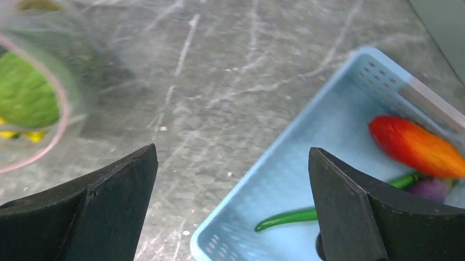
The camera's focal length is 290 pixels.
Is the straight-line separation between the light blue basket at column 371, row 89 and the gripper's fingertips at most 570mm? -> Yep.
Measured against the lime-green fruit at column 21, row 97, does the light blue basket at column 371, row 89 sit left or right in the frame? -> Right.
